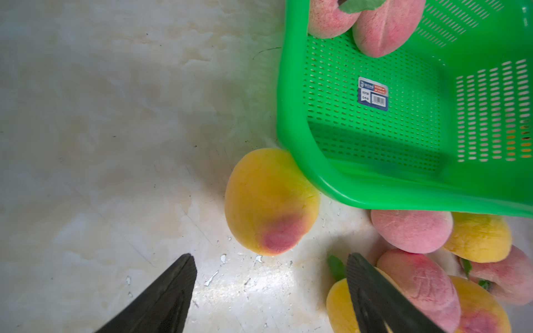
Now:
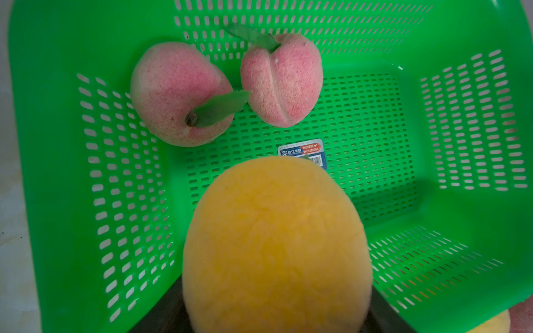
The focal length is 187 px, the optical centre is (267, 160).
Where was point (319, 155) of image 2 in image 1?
[384, 97]
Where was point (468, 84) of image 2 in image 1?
[496, 82]
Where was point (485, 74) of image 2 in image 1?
[512, 78]
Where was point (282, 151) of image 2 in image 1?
[361, 82]
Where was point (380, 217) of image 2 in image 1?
[414, 168]
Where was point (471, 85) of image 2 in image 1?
[498, 83]
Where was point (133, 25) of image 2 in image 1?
out of view
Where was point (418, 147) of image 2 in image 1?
[445, 128]
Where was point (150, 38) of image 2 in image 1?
out of view
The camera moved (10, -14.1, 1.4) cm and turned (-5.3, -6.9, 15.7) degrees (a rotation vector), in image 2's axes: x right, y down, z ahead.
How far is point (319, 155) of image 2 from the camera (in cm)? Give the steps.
Match in image 1: (384, 97)
Lens distortion: small
Without the rotation = (384, 97) rotated by (5.3, 6.9, -15.7) degrees = (397, 34)
Parallax in y = 34 - 155 = -121 px
Pixels from centre = 34 - 160 = -126 px
Depth = (focal length × move down - pixels from centre × move ahead) / parallax = (187 × (-14.1) - (-126) × 1.4) / (-121) = (-2636.7 - (-176.4)) / (-121) = -2460.3 / (-121) = 20.3 cm
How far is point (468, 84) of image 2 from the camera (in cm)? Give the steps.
Match in image 1: (496, 82)
Lens distortion: small
Without the rotation = (496, 82) rotated by (5.3, 6.9, -15.7) degrees = (539, -35)
Parallax in y = -35 - 84 = -119 px
Pixels from centre = -35 - 160 = -195 px
Depth = (focal length × move down - pixels from centre × move ahead) / parallax = (187 × (-14.1) - (-195) × 1.4) / (-119) = (-2636.7 - (-273)) / (-119) = -2363.7 / (-119) = 19.9 cm
